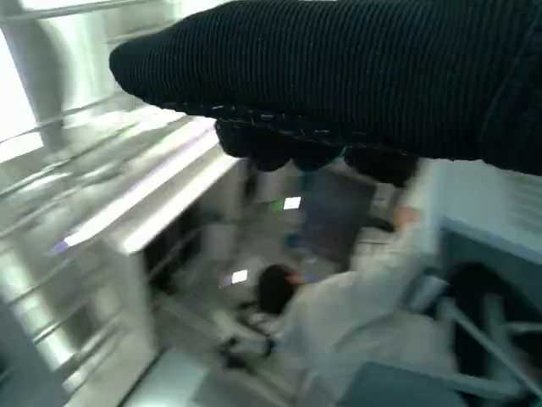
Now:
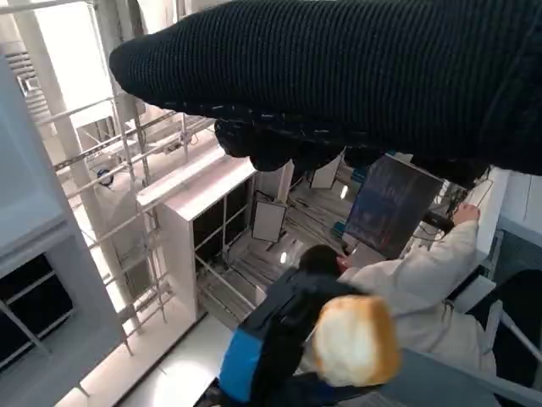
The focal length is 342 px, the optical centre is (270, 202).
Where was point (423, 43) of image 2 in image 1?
on the gripper
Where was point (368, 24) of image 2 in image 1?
on the gripper
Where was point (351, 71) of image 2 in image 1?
on the gripper
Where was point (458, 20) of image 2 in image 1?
on the gripper
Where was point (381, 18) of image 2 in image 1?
on the gripper
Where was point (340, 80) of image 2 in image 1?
on the gripper
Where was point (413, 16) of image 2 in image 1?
on the gripper
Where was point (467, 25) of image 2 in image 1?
on the gripper
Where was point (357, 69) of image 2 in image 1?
on the gripper
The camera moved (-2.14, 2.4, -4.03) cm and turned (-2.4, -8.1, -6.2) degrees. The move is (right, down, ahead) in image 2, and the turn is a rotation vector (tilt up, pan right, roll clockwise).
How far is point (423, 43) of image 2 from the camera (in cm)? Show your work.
In image 1: it moves with the camera, so can't triangulate
Depth ≈ 6.3 cm
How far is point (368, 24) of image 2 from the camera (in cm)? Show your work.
In image 1: it moves with the camera, so can't triangulate
Depth ≈ 6.7 cm
